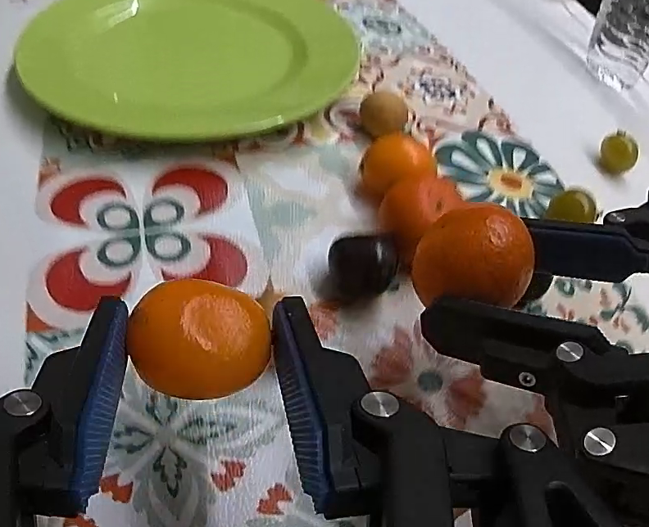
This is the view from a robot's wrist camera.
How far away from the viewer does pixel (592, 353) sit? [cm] 11.2 cm
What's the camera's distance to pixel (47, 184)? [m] 0.211 m
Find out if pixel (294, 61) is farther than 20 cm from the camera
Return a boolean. True
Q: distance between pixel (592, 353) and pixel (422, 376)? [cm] 8.7 cm
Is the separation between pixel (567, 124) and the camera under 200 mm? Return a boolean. False
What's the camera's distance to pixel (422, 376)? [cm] 19.2 cm
